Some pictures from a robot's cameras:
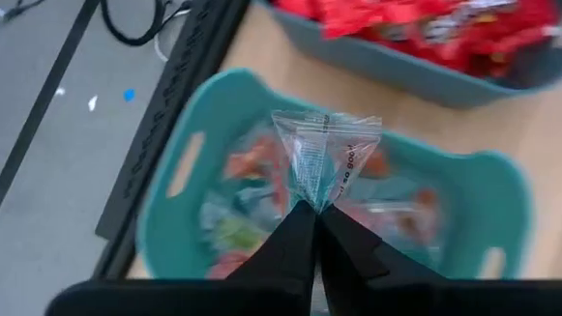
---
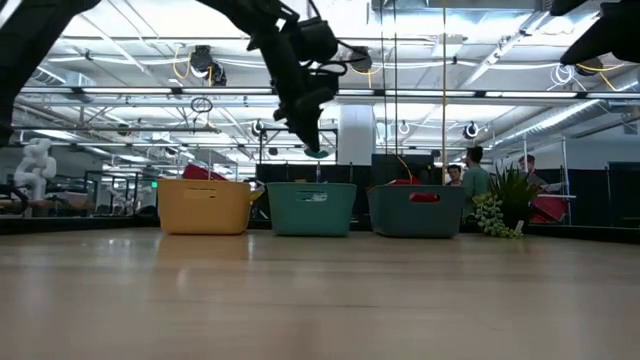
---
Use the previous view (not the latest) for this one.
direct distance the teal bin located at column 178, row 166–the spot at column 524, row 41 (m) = 0.220
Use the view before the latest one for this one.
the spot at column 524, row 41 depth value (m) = 0.173
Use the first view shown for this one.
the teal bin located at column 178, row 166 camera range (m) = 0.203
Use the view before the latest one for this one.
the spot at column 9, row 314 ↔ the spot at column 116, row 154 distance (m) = 0.751
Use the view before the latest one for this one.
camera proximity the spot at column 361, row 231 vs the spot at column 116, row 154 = spot at column 361, row 231
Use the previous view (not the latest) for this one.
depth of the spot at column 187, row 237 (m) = 0.220
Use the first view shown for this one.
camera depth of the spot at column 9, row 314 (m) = 1.251
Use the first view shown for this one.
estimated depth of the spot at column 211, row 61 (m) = 0.273
